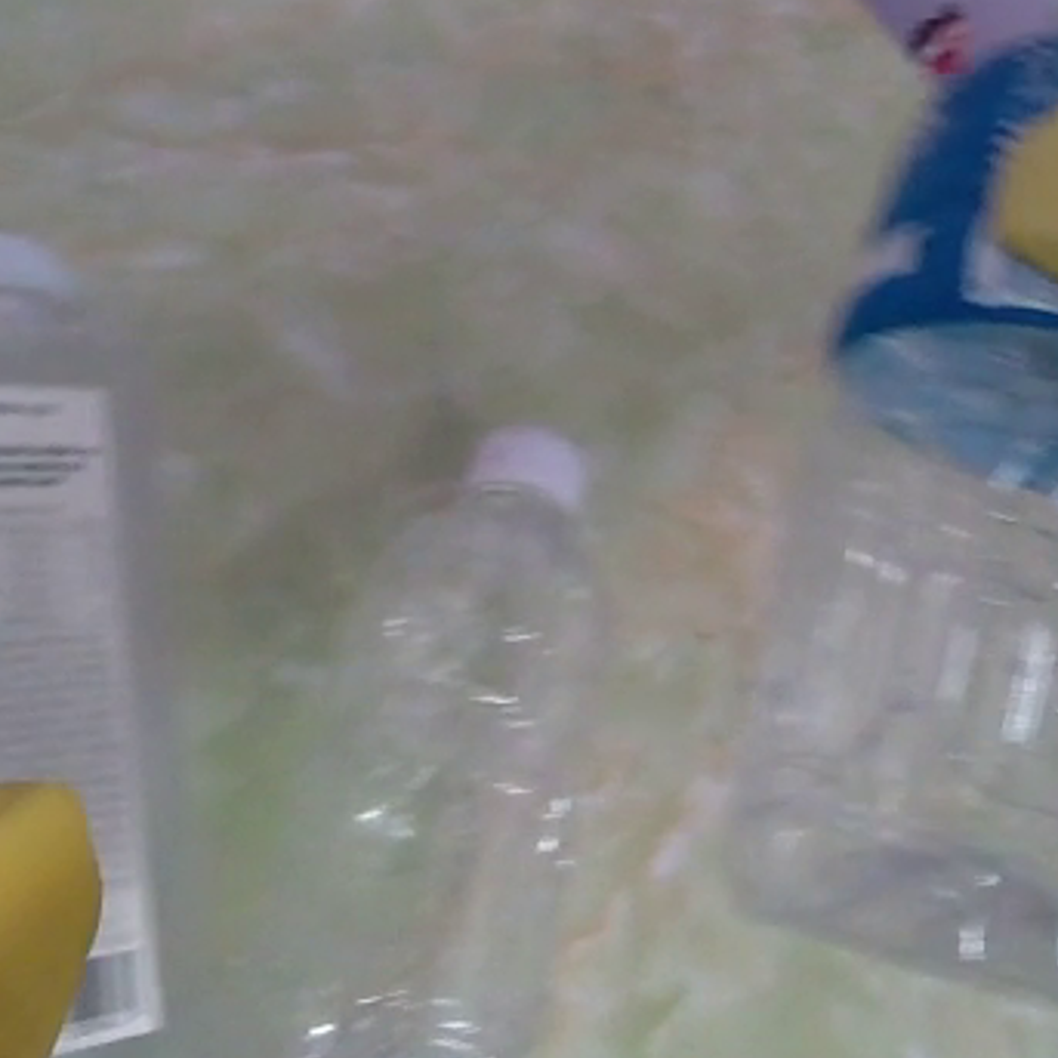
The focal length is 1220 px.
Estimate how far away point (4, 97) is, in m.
0.351
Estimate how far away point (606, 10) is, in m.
0.522
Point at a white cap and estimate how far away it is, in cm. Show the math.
Position in the image: (538, 458)
Edge pixels: (480, 450), (587, 477)
Size in pixels = √((587 − 480)² + (477 − 450)²) = 110 px
True size ≈ 2.9 cm
Depth = focal length × true size ÷ size in pixels = 1220 × 2.9 ÷ 110 = 32.2 cm
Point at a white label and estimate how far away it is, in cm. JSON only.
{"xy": [23, 633], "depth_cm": 22.0}
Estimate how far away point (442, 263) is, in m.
0.398
